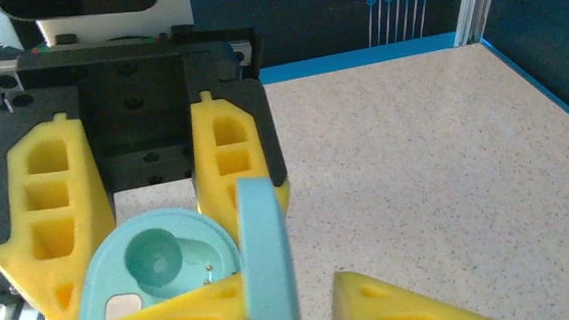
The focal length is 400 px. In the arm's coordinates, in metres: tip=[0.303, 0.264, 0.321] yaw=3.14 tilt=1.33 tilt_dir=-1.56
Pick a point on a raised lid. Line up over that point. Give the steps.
Raised lid: at (270, 302)
Where the gripper would land: (297, 291)
Gap right in the picture ≈ -0.004 m
Gap up in the picture ≈ -0.012 m
Picture right, in the arm's axes = (cos(yaw), sin(yaw)) = (cos(3.14), sin(3.14)) = (-1.000, 0.002)
Picture up, in the arm's axes = (-sin(yaw), cos(yaw)) = (-0.002, -1.000)
Move = gap right · picture right + gap up · picture up = -0.004 · (-1.000, 0.002) + (-0.012) · (-0.002, -1.000) = (0.004, 0.012) m
Target = tip + move = (0.303, 0.264) + (0.004, 0.012) = (0.307, 0.276) m
Distance to move = √(0.004² + 0.012²) = 0.013 m
Lined up before moving (within 0.02 m)? 0.013 < 0.02, so yes
